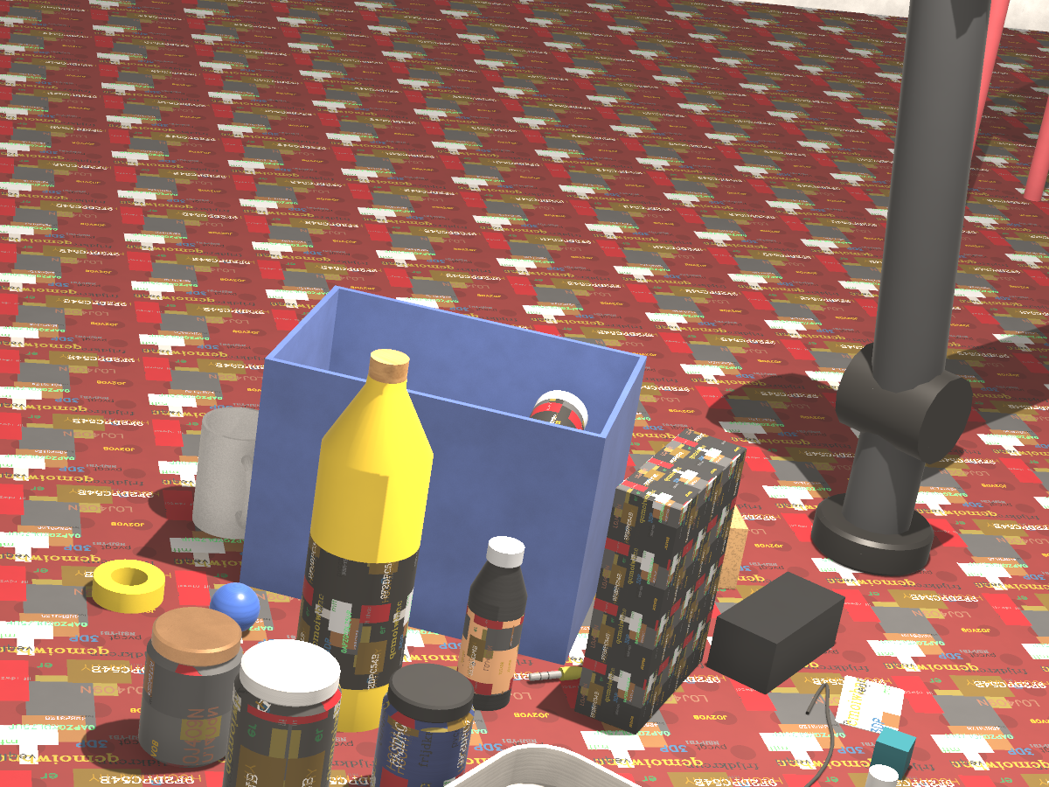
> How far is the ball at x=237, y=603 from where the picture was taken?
It's 1.87 meters away.
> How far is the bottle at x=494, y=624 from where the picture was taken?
It's 1.81 meters away.
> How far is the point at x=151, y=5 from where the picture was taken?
It's 3.73 meters away.
